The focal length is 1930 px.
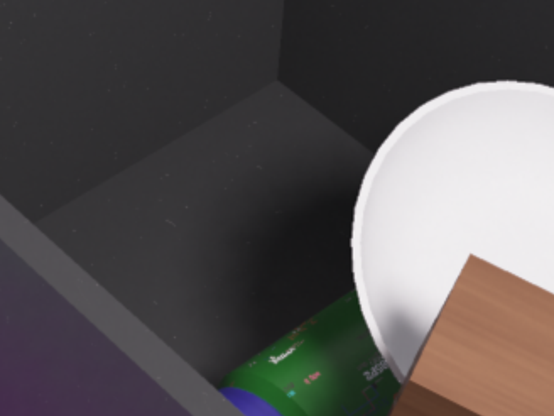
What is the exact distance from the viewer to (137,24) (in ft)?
2.808

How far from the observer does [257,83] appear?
3.129 ft

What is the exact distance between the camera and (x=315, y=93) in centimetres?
94.6

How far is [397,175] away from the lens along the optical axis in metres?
0.721

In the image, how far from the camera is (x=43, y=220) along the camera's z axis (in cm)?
88.8

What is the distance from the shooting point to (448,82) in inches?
34.01

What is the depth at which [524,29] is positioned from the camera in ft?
2.657
